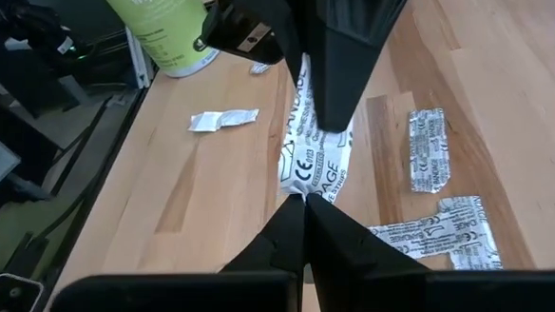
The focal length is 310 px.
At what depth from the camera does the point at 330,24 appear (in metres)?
0.109

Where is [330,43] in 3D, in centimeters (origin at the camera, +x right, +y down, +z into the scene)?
(1.9, -4.0, 11.0)

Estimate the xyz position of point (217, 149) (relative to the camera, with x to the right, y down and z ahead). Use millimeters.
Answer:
(-67, -7, 344)

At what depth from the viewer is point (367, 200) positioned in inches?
9.87

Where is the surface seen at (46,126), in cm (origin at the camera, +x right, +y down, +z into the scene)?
(-171.3, -21.5, 225.9)

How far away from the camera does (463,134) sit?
0.838 ft

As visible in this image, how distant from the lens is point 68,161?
1.894 m

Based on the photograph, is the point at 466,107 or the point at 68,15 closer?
the point at 466,107

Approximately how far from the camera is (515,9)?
31.7 cm

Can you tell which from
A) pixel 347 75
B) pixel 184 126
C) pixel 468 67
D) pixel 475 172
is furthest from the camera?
pixel 184 126

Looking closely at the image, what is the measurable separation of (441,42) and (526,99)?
0.354ft

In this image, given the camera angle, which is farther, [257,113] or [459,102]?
[257,113]

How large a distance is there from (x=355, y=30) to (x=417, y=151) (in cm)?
17.1

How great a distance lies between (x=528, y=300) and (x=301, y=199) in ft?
0.224

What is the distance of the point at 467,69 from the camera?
0.962ft

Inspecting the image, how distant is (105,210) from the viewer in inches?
13.69

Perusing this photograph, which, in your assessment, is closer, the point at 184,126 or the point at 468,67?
the point at 468,67

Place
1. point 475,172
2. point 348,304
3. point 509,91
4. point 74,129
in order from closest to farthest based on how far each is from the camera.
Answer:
point 348,304 → point 475,172 → point 509,91 → point 74,129

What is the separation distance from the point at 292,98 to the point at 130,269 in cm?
24.0

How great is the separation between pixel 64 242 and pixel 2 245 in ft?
1.493

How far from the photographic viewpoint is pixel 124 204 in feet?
1.130

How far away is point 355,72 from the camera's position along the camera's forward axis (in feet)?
0.383

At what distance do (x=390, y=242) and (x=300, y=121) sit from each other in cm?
15.4
